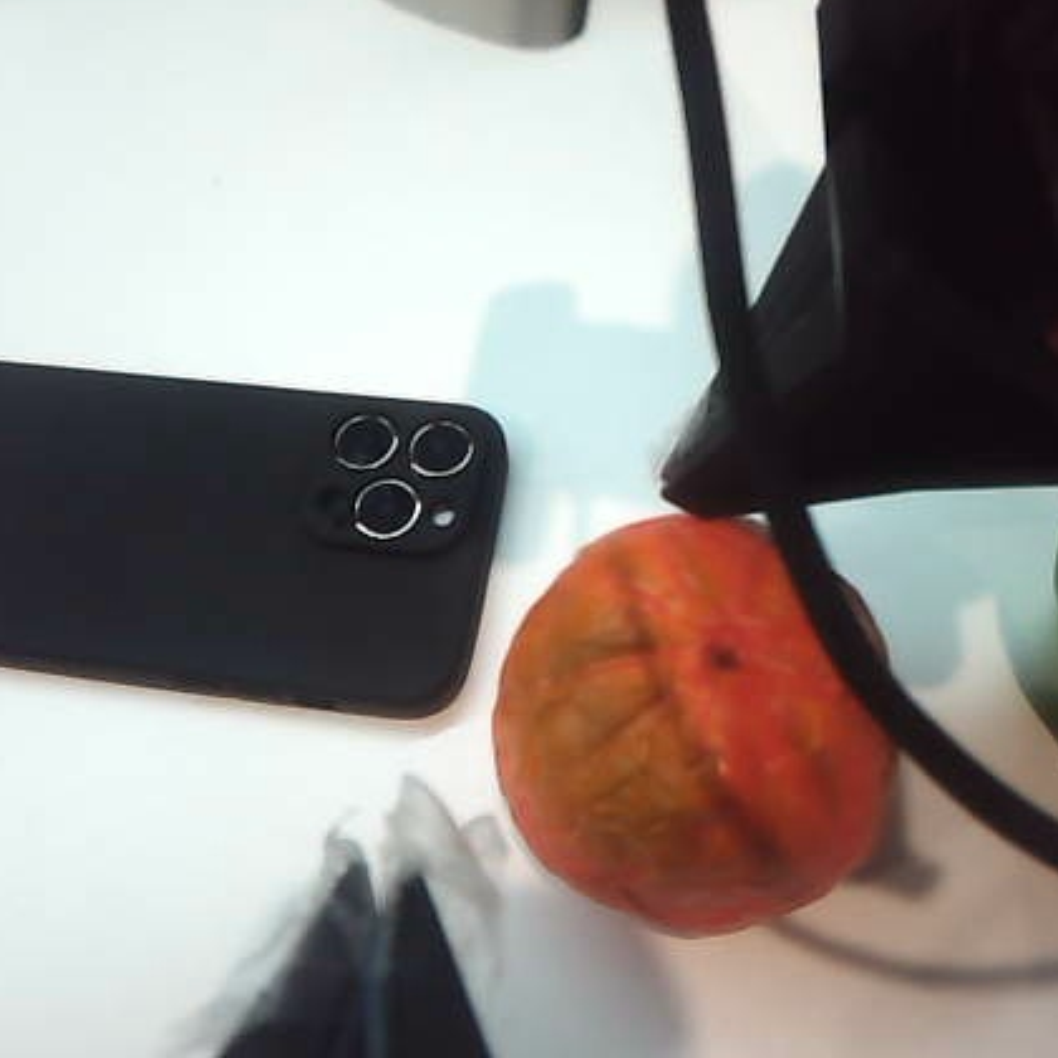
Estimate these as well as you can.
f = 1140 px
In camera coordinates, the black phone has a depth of 11 inches.
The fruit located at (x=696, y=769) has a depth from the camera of 7 inches.
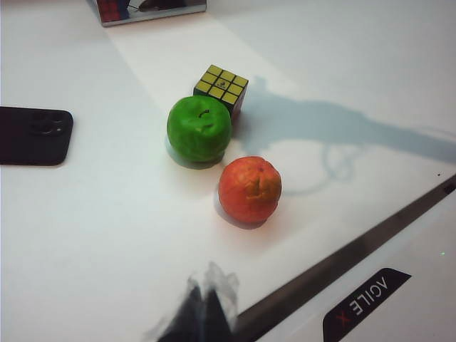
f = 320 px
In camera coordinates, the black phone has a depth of 15 inches.
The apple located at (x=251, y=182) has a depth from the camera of 13 inches.
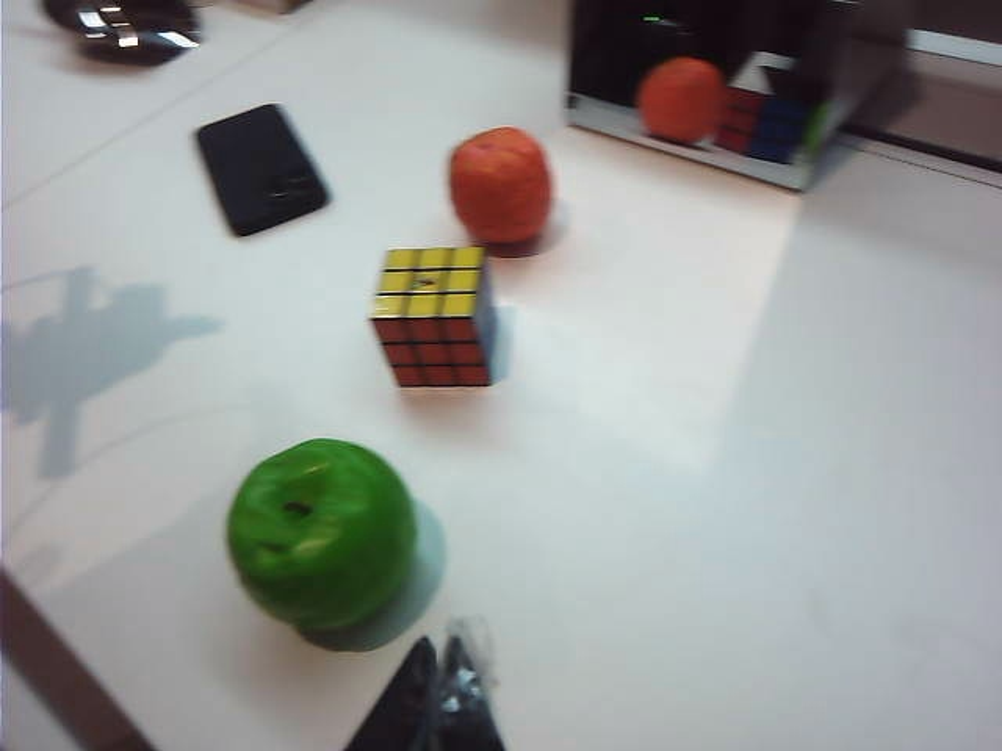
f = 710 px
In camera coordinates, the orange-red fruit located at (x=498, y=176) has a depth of 17 inches.
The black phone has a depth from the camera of 22 inches.
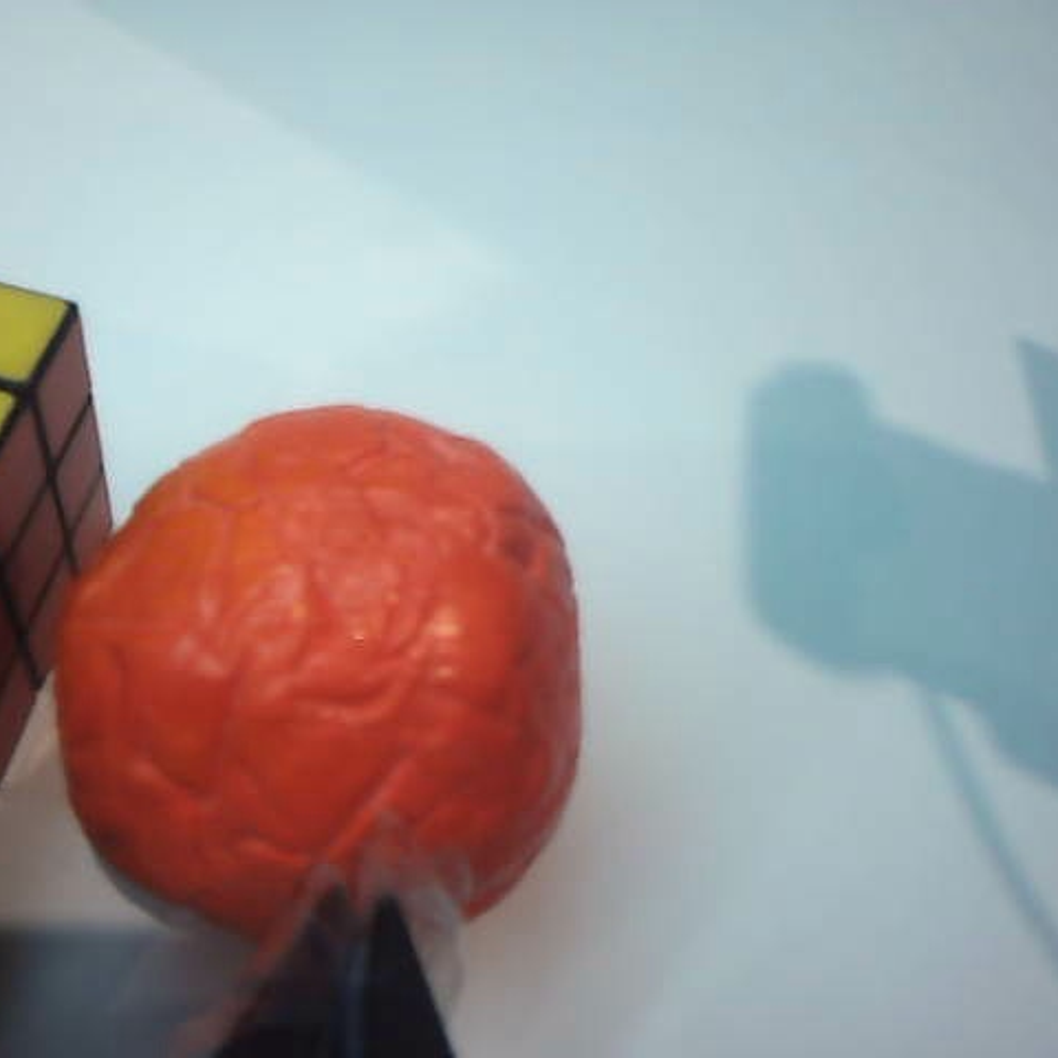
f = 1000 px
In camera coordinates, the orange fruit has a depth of 4 inches.
